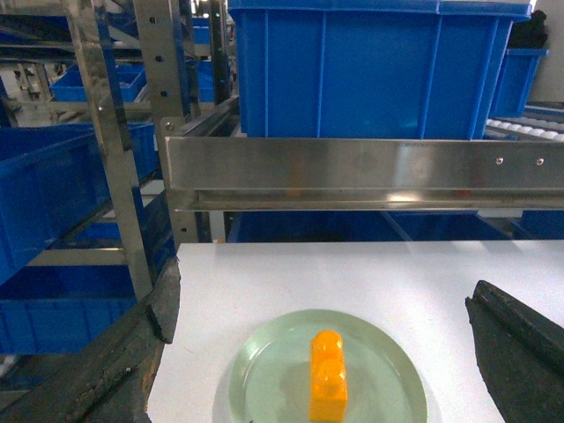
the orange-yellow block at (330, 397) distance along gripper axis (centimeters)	10.5
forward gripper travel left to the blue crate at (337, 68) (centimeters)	38.0
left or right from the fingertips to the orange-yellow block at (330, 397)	right
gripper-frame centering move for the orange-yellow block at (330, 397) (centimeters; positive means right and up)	2.5, -21.1
